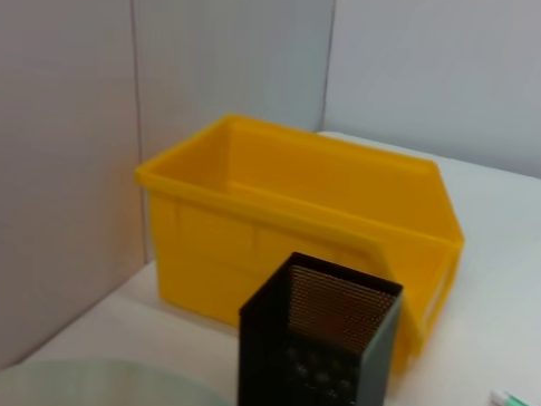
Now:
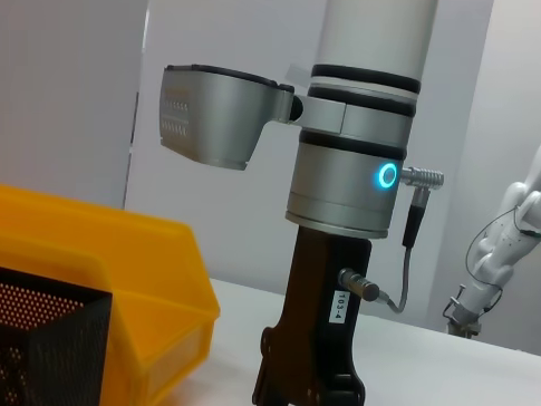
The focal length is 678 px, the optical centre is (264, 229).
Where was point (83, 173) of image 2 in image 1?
[294, 60]
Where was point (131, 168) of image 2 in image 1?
[333, 41]
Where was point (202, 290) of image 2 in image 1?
[448, 222]
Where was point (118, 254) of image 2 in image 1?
[364, 187]
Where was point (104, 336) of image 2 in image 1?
[397, 321]
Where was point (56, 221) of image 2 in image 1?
[303, 155]
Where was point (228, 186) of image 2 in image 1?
[436, 56]
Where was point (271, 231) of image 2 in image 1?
[483, 101]
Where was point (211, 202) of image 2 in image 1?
[418, 73]
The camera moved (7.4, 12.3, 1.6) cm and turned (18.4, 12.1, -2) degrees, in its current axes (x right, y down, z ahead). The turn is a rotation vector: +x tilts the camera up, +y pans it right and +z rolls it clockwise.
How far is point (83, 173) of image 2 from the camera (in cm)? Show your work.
Match in image 1: (294, 60)
Lens distortion: small
Without the rotation = (294, 60) rotated by (-18.4, -12.1, 2) degrees = (152, 280)
Parallax in y = 280 - 173 = 107 px
Pixels from centre = 280 - 229 = 51 px
Depth = (focal length * move down - pixels from centre * move ahead) / parallax = (678 * 12.3 - 51 * 1.6) / 107 = (8339.4 - 81.6) / 107 = 8257.8 / 107 = 77.2 cm
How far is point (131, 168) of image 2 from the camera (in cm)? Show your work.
Match in image 1: (333, 41)
Lens distortion: small
Without the rotation = (333, 41) rotated by (-18.4, -12.1, 2) degrees = (191, 264)
Parallax in y = 264 - 168 = 96 px
Pixels from centre = 264 - 229 = 35 px
Depth = (focal length * move down - pixels from centre * move ahead) / parallax = (678 * 12.3 - 35 * 1.6) / 96 = (8339.4 - 56) / 96 = 8283.4 / 96 = 86.3 cm
